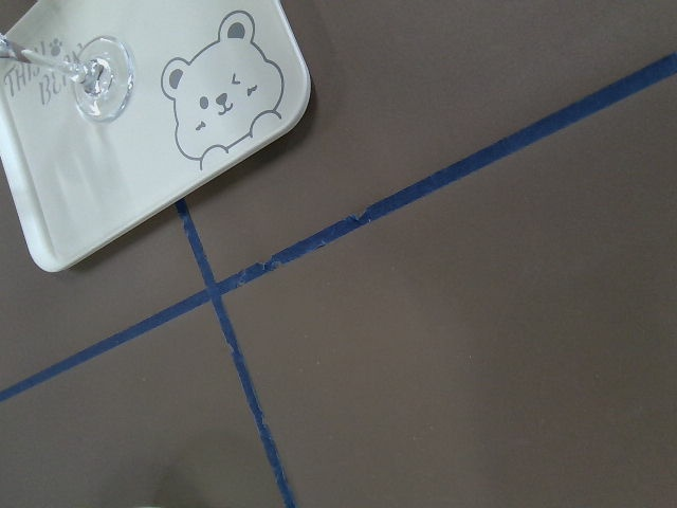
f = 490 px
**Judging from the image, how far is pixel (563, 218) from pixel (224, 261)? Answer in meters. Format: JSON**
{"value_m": 0.232}

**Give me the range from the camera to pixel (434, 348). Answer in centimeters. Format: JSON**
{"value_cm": 30.4}

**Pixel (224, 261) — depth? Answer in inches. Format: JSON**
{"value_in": 14.5}

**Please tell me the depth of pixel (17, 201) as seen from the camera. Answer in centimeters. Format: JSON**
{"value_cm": 44.5}

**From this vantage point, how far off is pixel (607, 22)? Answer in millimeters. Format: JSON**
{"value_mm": 259}

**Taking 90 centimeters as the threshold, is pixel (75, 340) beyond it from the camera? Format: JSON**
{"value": false}

